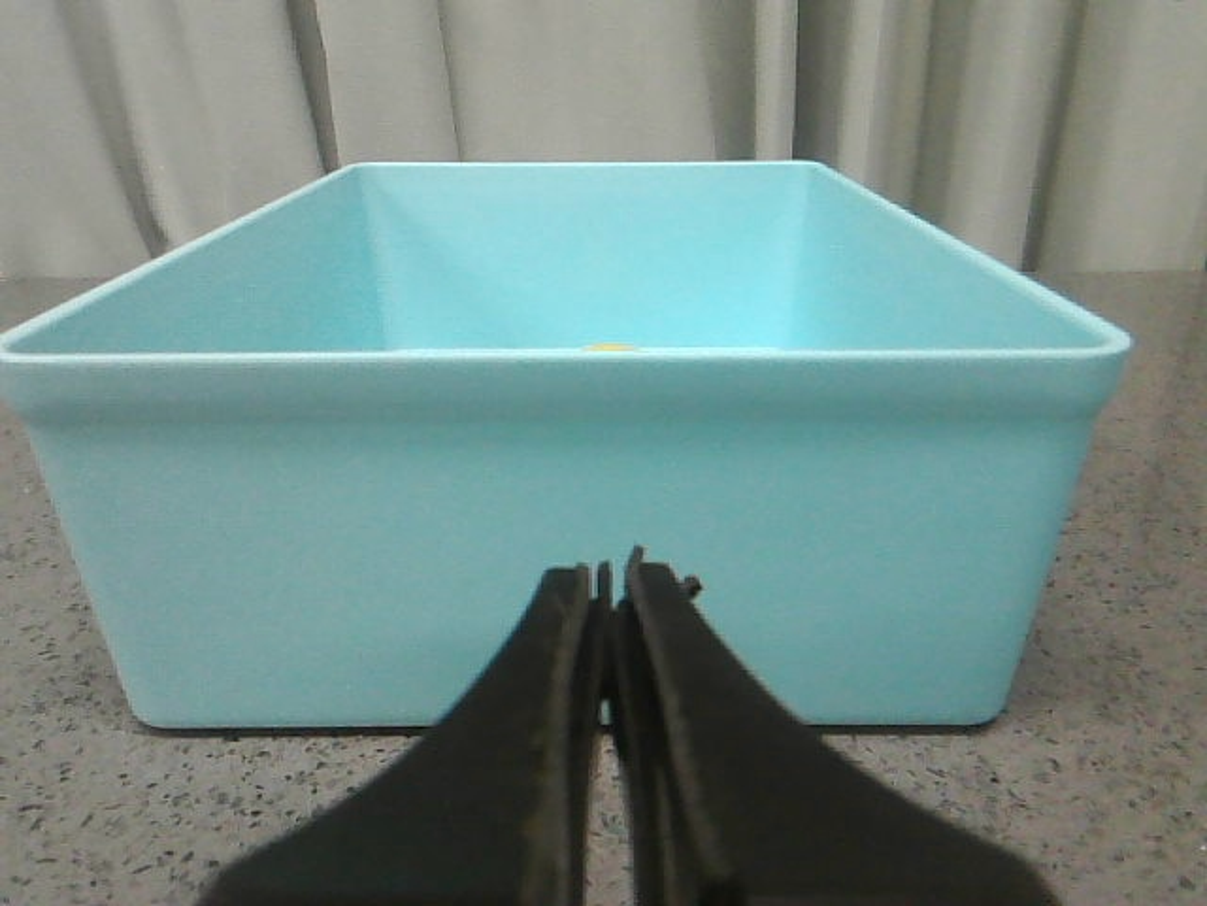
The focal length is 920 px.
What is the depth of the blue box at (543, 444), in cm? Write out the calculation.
True size ≈ 21.9 cm
Opposite edges: (35, 447), (1087, 441)
Size in pixels = √((1087 - 35)² + (447 - 441)²) = 1052 px
Distance from the camera = focal length · true size / size in pixels = 920 · 21.9 / 1052 = 19.2 cm
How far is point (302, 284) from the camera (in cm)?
37.8
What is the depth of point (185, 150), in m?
0.653
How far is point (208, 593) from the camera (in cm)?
21.0
